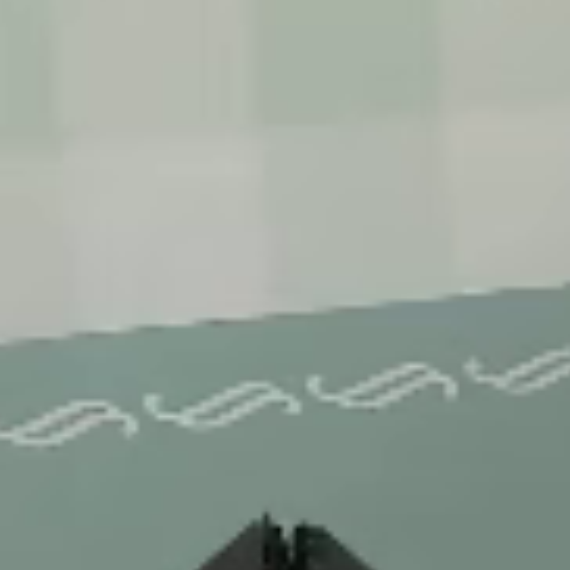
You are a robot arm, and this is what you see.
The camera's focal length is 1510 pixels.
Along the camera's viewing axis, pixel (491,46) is 31 cm out.
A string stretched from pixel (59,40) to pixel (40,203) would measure 3 cm.
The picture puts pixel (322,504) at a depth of 33 cm.
